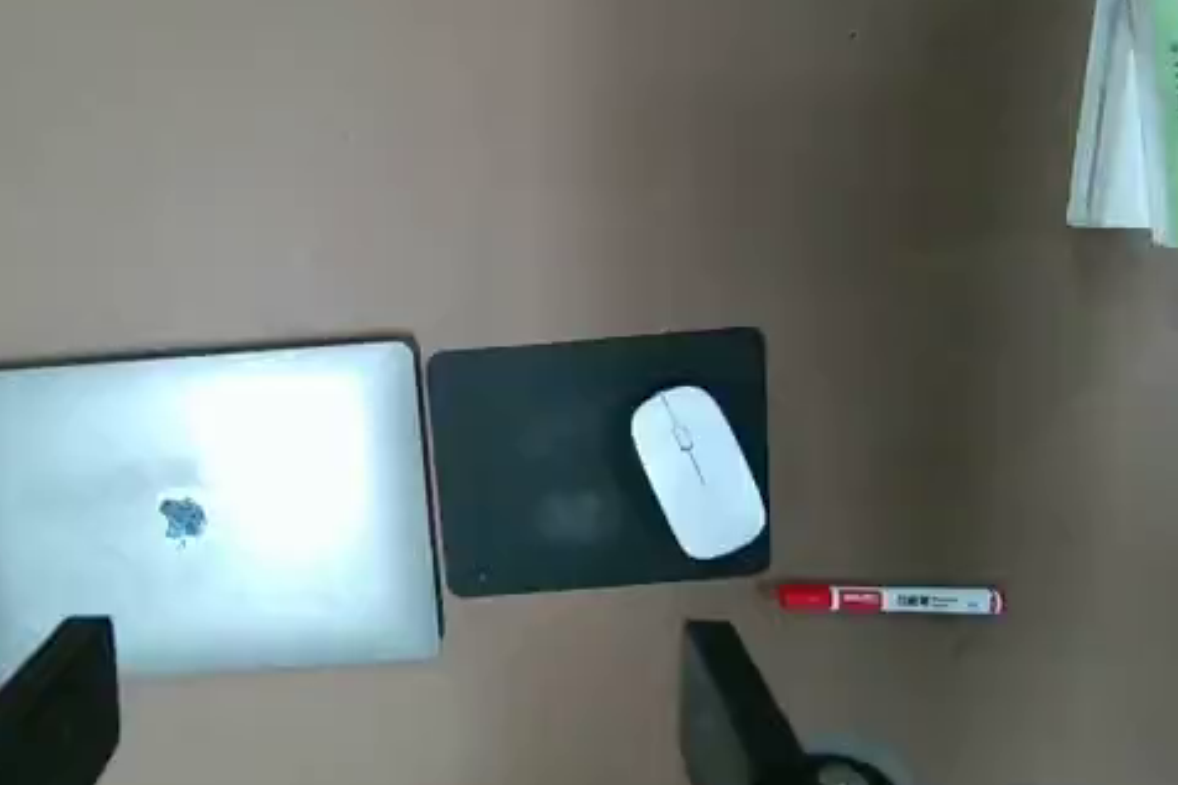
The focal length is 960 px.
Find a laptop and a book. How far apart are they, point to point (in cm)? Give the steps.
Laptop: pixel (231, 503), depth ~ 60.4 cm
Book: pixel (1159, 144), depth ~ 51.5 cm
Gap across the image ~ 56.3 cm
Depth gap = 60.4 - 51.5 = 8.9 cm
Distance = sqrt(gap across the image**2 + depth gap**2) = sqrt(56.3**2 + 8.9**2) = 57.0 cm
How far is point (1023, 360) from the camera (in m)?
0.59
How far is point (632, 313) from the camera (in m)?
0.59
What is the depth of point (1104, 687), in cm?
62.9
